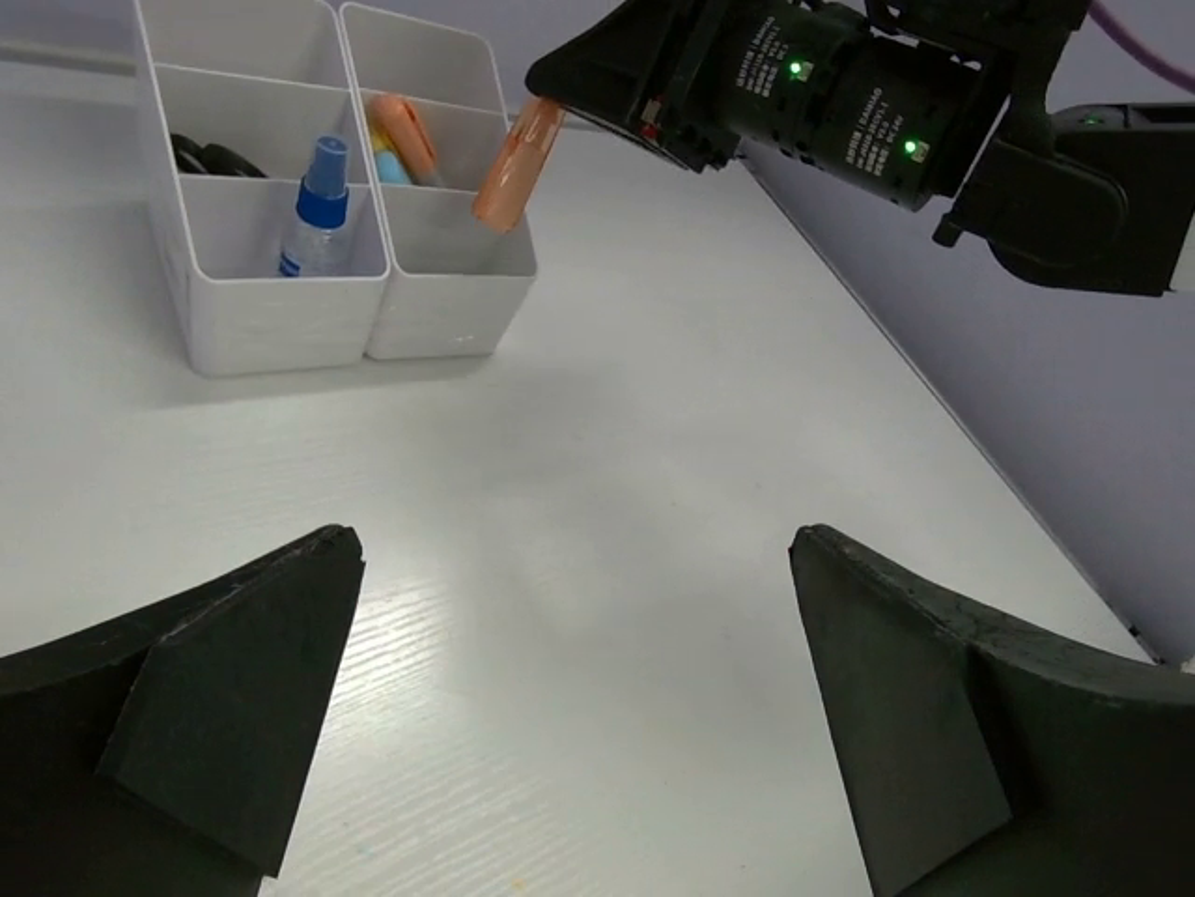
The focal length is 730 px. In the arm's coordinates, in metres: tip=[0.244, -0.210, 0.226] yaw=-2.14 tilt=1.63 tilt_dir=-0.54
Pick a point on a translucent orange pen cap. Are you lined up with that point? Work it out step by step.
Translucent orange pen cap: pixel (499, 204)
Where the gripper would land if lowered vertically: (367, 825)
Offset right in the image ≈ -0.014 m, ignoring height (the point only appears right of the landing spot because of the viewpoint)
Offset up in the image ≈ 0.276 m
Image right, in the arm's axes = (cos(yaw), sin(yaw)) = (cos(-2.14), sin(-2.14)) = (-0.539, -0.842)
Image up, in the arm's axes = (-sin(yaw), cos(yaw)) = (0.842, -0.539)
Move = offset right × image right + offset up × image up = -0.014 × (-0.539, -0.842) + 0.276 × (0.842, -0.539) = (0.240, -0.137) m
Target = tip + move = (0.244, -0.210) + (0.240, -0.137) = (0.484, -0.347) m
Distance to move = √(0.240² + (-0.137)²) = 0.276 m
Lined up (within 0.02 m)? 0.276 ≥ 0.02, so no
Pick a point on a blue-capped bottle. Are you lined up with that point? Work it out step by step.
Blue-capped bottle: pixel (318, 234)
Where the gripper would land if lowered vertically: (367, 825)
Offset right in the image ≈ -0.092 m
Offset up in the image ≈ 0.226 m
Image right, in the arm's axes = (cos(yaw), sin(yaw)) = (cos(-2.14), sin(-2.14)) = (-0.539, -0.842)
Image up, in the arm's axes = (-sin(yaw), cos(yaw)) = (0.842, -0.539)
Move = offset right × image right + offset up × image up = -0.092 × (-0.539, -0.842) + 0.226 × (0.842, -0.539) = (0.240, -0.044) m
Target = tip + move = (0.244, -0.210) + (0.240, -0.044) = (0.484, -0.254) m
Distance to move = √(0.240² + (-0.044)²) = 0.244 m
Lined up (within 0.02 m)? 0.244 ≥ 0.02, so no
